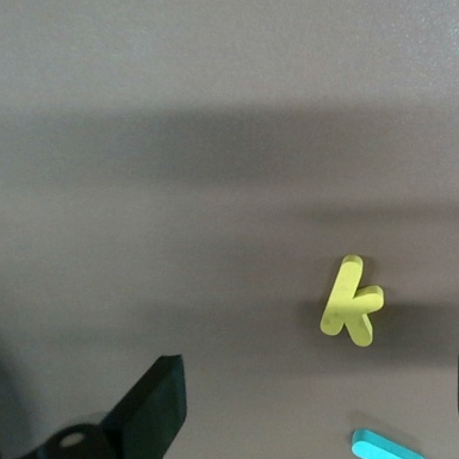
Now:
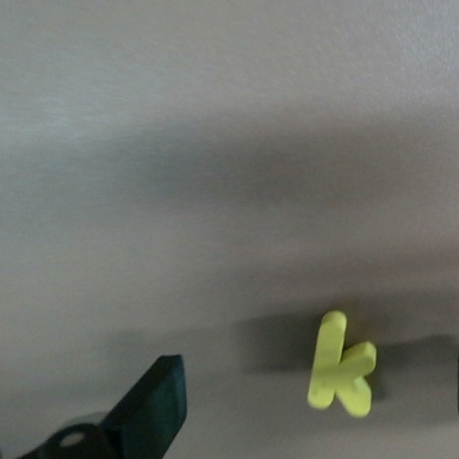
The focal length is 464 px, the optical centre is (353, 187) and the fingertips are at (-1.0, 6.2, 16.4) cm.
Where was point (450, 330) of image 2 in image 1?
[445, 284]
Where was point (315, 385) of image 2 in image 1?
[327, 316]
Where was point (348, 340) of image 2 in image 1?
[362, 281]
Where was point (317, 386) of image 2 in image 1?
[329, 317]
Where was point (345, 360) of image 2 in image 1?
[357, 297]
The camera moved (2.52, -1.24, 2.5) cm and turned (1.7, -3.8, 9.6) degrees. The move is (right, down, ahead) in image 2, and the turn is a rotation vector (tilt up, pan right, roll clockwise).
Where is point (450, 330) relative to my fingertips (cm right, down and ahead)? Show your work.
In image 1: (445, 284)
Lens distortion: small
Without the rotation = (445, 284) rotated by (-1.7, 3.8, -9.6) degrees = (495, 280)
Parallax in y = 280 − 330 = -50 px
Pixels from centre = 280 − 187 = 93 px
Depth = (focal length × move down − pixels from centre × move ahead) / parallax = (464 × (-1.24) − 93 × 2.5) / (-50) = (-575.36 − 232.5) / (-50) = -807.86 / (-50) = 16.2 cm
Right of the camera = (x − centre x) × depth / focal length = (450 − 353) × 16.2 / 464 = 3.4 cm
Down from the camera = (y − centre y) × depth / focal length = (330 − 187) × 16.2 / 464 = 5.0 cm
From the fingertips = (right, down, depth) − fingertips = (3.4, 5.0, 16.2) − (-1.0, 6.2, 16.4) = (4.4, -1.2, -0.2) cm
Between the fingers? maybe
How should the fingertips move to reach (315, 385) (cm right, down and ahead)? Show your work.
In image 1: (327, 316)
Lens distortion: small
Without the rotation = (327, 316) rotated by (-1.7, 3.8, -9.6) degrees = (381, 331)
Parallax in x = 381 − 315 = 66 px
Pixels from centre = 381 − 353 = 28 px
Depth = (focal length × move right − pixels from centre × move ahead) / parallax = (464 × 2.52 − 28 × 2.5) / 66 = (1169.28 − 70) / 66 = 1099.28 / 66 = 16.7 cm
Right of the camera = (x − centre x) × depth / focal length = (315 − 353) × 16.7 / 464 = -1.4 cm
Down from the camera = (y − centre y) × depth / focal length = (385 − 187) × 16.7 / 464 = 7.1 cm
From the fingertips = (right, down, depth) − fingertips = (-1.4, 7.1, 16.7) − (-1.0, 6.2, 16.4) = (-0.4, 0.9, 0.3) cm
Between the fingers? yes
